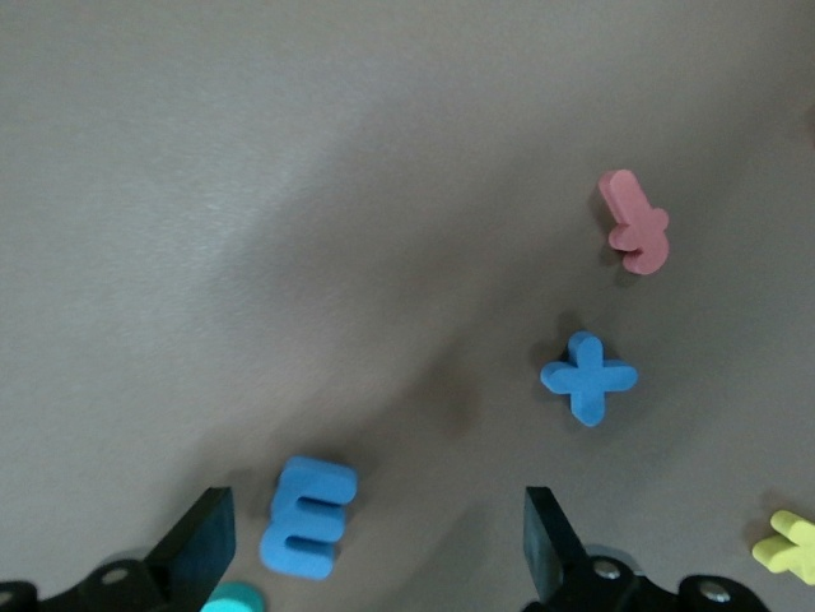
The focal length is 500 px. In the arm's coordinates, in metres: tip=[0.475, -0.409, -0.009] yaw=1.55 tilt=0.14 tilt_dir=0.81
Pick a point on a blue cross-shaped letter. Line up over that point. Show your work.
Blue cross-shaped letter: at (588, 378)
Spot straight below the gripper: (380, 495)
Error right in the picture ~ 0.071 m
Error up in the picture ~ 0.038 m
Picture right, in the arm's axes = (cos(yaw), sin(yaw)) = (cos(1.55), sin(1.55)) = (0.021, 1.000)
Picture up, in the arm's axes = (-sin(yaw), cos(yaw)) = (-1.000, 0.021)
Move = error right * picture right + error up * picture up = 0.071 * (0.021, 1.000) + 0.038 * (-1.000, 0.021) = (-0.037, 0.072) m
Target = tip + move = (0.475, -0.409) + (-0.037, 0.072) = (0.438, -0.337) m
Distance to move = sqrt((-0.037)**2 + 0.072**2) = 0.081 m
Lined up already (within 0.02 m)? 0.081 >= 0.02, so no
